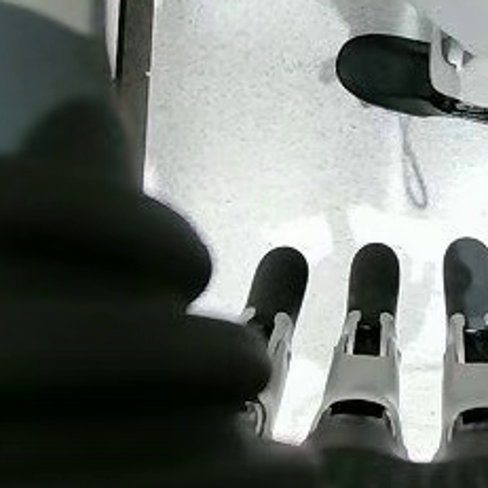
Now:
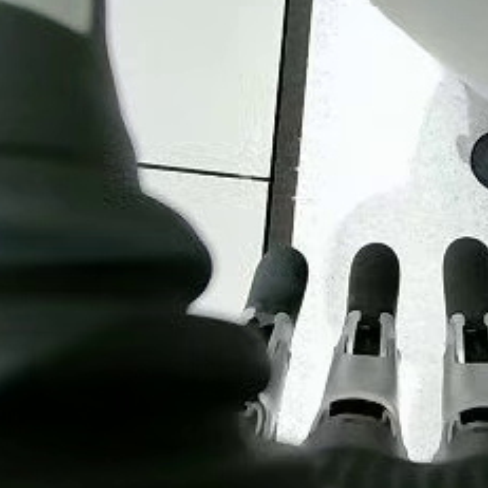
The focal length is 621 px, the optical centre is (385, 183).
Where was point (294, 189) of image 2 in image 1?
[146, 94]
